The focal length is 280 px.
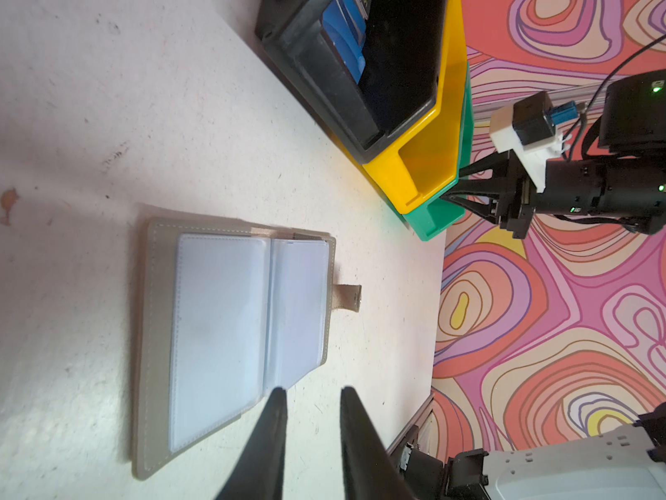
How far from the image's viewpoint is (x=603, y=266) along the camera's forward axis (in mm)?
651

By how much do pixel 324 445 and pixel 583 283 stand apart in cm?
69.7

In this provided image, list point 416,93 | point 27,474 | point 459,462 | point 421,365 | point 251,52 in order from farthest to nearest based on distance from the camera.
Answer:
point 421,365 > point 459,462 > point 416,93 > point 251,52 > point 27,474

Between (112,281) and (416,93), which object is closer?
(112,281)

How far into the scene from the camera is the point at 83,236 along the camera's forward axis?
0.095 m

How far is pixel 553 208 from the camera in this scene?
327 mm

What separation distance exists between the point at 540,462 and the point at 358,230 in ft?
1.234

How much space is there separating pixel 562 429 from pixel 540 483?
0.366 meters

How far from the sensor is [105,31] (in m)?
0.095

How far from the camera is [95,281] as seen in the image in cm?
10.0

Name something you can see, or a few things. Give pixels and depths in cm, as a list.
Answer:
- grey card holder (223, 329): 14.5 cm

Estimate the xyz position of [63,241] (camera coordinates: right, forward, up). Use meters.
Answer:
(-0.094, 0.090, 0.003)

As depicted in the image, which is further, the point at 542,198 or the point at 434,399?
the point at 434,399

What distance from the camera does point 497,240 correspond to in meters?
0.759

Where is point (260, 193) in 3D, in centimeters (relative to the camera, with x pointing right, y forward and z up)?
(-4.5, 16.8, 3.2)

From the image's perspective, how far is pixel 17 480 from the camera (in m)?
0.086

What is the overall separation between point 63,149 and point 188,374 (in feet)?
0.331

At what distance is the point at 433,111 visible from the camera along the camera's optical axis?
8.36 inches
